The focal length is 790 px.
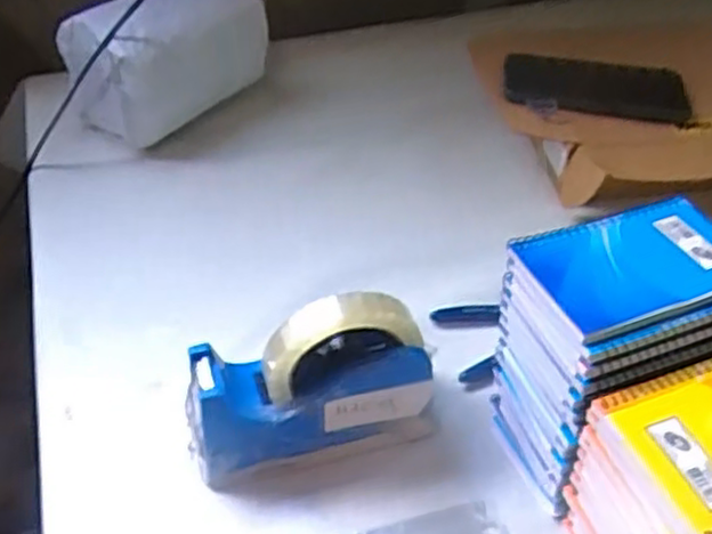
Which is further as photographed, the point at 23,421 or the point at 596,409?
the point at 23,421

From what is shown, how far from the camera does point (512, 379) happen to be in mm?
517

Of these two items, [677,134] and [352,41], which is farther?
[352,41]

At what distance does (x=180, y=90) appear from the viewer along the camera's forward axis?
0.784 meters

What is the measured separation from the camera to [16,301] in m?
1.147

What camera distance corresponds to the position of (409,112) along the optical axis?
0.839 meters

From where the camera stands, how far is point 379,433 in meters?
0.539

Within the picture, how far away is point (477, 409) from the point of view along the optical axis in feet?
1.843

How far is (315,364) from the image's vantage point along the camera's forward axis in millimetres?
512

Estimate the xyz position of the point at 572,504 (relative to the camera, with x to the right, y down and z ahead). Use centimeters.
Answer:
(13.1, 14.4, 47.6)

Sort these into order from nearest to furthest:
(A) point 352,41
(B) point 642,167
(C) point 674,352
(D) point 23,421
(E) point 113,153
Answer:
(C) point 674,352 < (B) point 642,167 < (E) point 113,153 < (A) point 352,41 < (D) point 23,421

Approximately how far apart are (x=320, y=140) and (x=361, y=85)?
104 mm

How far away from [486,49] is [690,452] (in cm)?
56.8

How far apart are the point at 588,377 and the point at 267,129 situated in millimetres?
494

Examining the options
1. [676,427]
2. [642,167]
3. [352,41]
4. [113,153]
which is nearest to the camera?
[676,427]

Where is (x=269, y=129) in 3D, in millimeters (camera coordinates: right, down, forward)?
(-90, -143, 826)

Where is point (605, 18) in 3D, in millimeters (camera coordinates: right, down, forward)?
(276, -275, 871)

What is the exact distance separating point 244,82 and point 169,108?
0.089 m

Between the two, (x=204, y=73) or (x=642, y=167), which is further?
(x=204, y=73)

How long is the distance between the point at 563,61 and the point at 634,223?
35.6 cm

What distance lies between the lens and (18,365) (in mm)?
1216

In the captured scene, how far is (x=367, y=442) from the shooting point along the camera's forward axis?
1.770 ft

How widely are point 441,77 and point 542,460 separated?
19.19 inches
